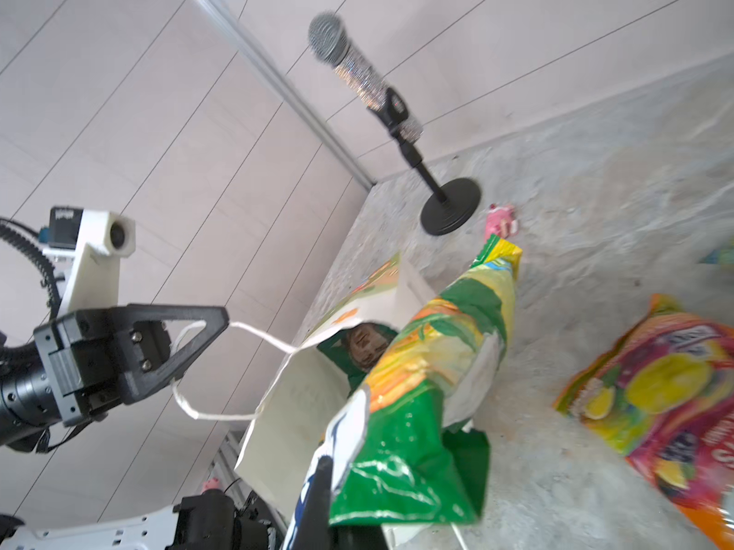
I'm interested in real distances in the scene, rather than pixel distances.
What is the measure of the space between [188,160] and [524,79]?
0.65m

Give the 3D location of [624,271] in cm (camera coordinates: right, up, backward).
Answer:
(26.4, 0.2, -35.0)

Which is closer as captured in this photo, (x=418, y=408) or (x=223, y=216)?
(x=418, y=408)

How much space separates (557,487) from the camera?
0.932 feet

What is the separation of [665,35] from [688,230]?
0.25 meters

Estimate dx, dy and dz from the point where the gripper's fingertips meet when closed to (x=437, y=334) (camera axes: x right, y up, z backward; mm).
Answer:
(35, 36, -23)

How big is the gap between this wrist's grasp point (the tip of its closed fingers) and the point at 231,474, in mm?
679

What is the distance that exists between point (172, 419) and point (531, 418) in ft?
2.28

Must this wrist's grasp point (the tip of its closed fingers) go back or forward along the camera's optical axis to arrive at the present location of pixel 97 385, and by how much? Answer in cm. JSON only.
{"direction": "forward", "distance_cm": 10.9}

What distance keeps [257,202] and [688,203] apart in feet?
2.35

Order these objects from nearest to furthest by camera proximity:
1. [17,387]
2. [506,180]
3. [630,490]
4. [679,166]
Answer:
[17,387] < [630,490] < [679,166] < [506,180]

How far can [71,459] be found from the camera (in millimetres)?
522

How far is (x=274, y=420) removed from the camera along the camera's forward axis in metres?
0.32

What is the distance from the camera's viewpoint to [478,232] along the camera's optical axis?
20.39 inches

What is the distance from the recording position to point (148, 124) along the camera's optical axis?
0.60 m

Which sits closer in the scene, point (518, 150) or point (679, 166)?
point (679, 166)

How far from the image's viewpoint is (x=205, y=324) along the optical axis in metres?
0.26

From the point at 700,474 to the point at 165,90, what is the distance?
0.89 metres

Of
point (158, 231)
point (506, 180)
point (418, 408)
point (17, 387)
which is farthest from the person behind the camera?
point (158, 231)

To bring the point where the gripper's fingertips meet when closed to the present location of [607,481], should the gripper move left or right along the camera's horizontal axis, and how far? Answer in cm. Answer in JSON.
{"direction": "right", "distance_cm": 20.9}

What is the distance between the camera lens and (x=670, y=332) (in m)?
0.27

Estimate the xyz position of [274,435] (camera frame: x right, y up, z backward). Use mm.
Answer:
(-99, -158, -306)

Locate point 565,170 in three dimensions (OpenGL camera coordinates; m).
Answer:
(0.272, 0.134, -0.470)

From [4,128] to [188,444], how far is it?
0.65 meters

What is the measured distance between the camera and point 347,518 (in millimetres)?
61

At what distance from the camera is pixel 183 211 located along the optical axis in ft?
2.11

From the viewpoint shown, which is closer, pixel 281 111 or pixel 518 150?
pixel 518 150
